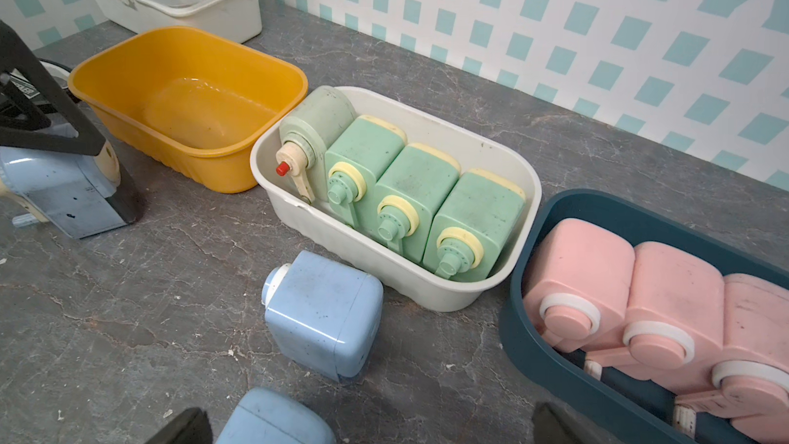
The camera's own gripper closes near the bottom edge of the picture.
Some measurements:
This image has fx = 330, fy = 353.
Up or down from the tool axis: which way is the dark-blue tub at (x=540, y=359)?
down
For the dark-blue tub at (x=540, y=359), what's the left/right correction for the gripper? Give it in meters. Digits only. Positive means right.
+0.113
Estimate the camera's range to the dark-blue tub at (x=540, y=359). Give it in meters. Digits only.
0.217
